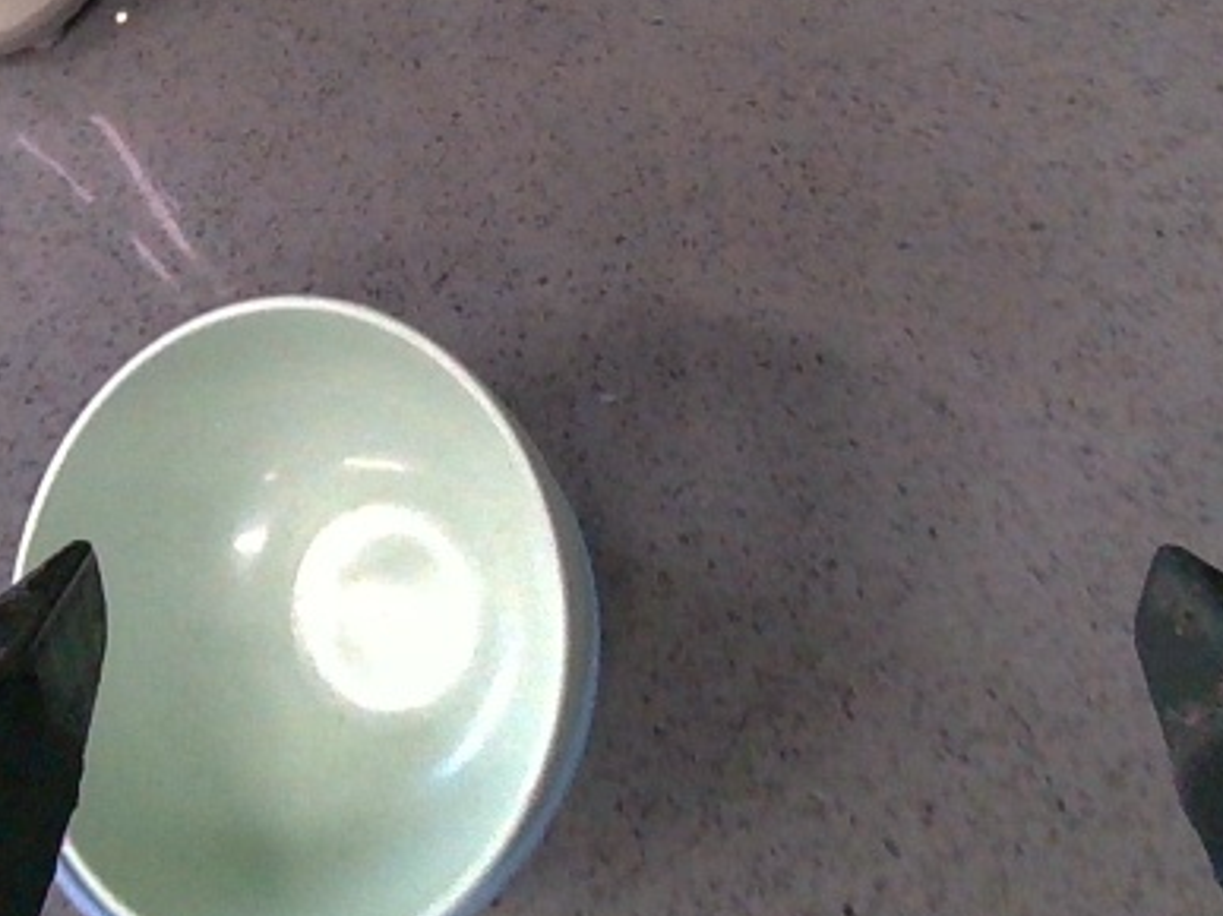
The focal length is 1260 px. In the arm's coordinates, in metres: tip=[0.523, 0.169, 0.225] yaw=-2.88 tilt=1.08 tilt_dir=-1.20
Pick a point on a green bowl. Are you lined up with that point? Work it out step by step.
Green bowl: pixel (342, 715)
Where the gripper would land, going straight down: (721, 888)
Error right in the image ≈ -0.087 m
Error up in the image ≈ 0.038 m
Image right, in the arm's axes = (cos(yaw), sin(yaw)) = (cos(-2.88), sin(-2.88)) = (-0.966, -0.259)
Image up, in the arm's axes = (-sin(yaw), cos(yaw)) = (0.259, -0.966)
Move = error right * image right + error up * image up = -0.087 * (-0.966, -0.259) + 0.038 * (0.259, -0.966) = (0.094, -0.014) m
Target = tip + move = (0.523, 0.169) + (0.094, -0.014) = (0.617, 0.155) m
Distance to move = sqrt(0.094^2 + (-0.014)^2) = 0.095 m
Lined up (within 0.02 m)? 0.095 >= 0.02, so no
